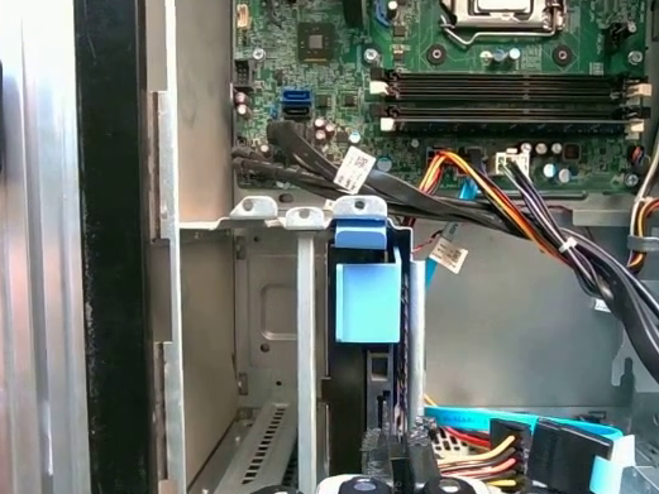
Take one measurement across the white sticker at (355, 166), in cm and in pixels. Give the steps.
True span ≈ 2.0 cm
Edges: (345, 188), (363, 152)
Span in pixels = sqrt((363 - 345)^2 + (188 - 152)^2) = 40 px
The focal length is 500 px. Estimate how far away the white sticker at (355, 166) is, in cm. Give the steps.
Distance = focal length * true span / span in pixels = 500 * 2.0 / 40 = 25.0 cm
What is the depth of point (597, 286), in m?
0.25
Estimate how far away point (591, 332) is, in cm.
32.8
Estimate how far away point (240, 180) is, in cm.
30.0
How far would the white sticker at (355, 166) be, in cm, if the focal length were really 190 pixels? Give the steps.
Distance = focal length * true span / span in pixels = 190 * 2.0 / 40 = 9.5 cm
